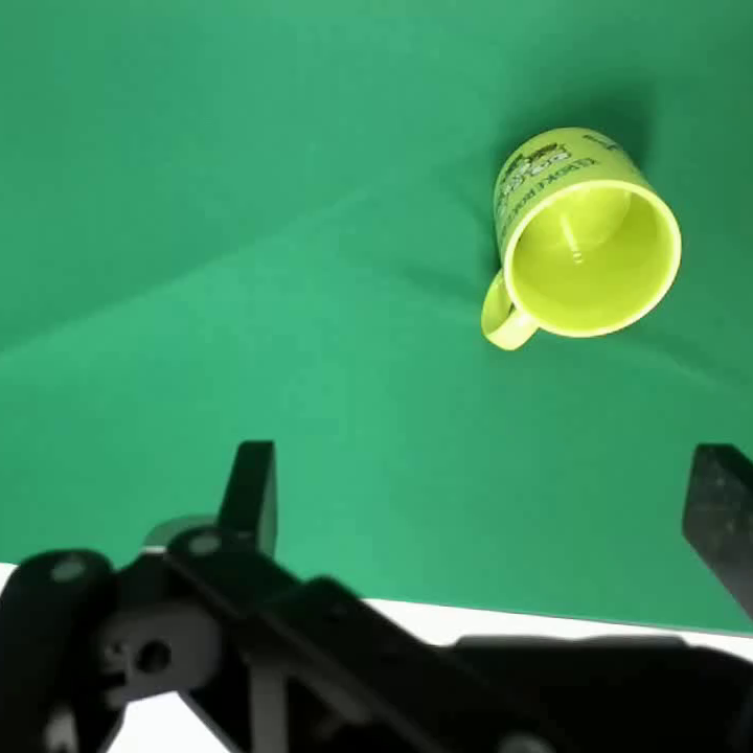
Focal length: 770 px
Q: If the goal is to get the handle @ <508, 325> farther from the photo's vertical midline, should I tap its right or left side?
A: left
Q: To keep the handle @ <508, 325> in view, which half of the photo should you cover, the left or right?
A: left
